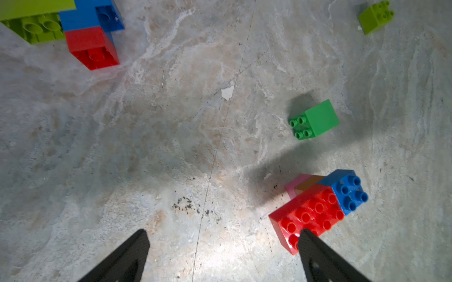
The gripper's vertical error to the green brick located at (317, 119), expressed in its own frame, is 2.6cm up.
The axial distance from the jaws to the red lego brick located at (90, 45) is 11.3cm.
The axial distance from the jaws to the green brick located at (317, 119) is 11.9cm.
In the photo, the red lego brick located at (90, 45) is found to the left of the gripper.
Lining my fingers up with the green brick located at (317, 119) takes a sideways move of 11.4cm right.
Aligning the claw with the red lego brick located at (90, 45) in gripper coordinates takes 12.7cm left and 9.9cm up.
